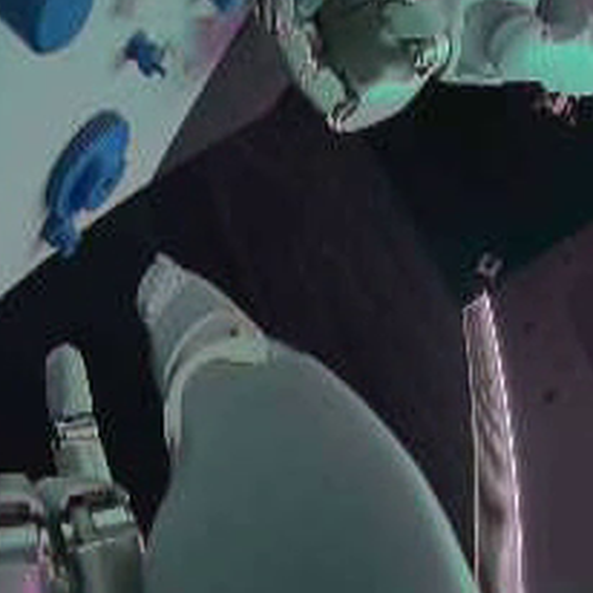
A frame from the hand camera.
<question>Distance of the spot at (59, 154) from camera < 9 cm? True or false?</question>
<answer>false</answer>
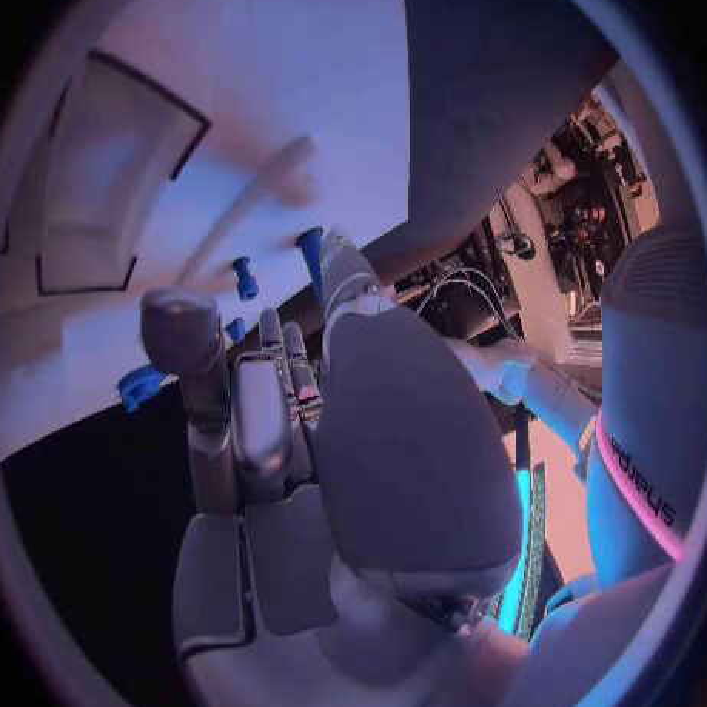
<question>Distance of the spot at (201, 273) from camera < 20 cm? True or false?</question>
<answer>true</answer>
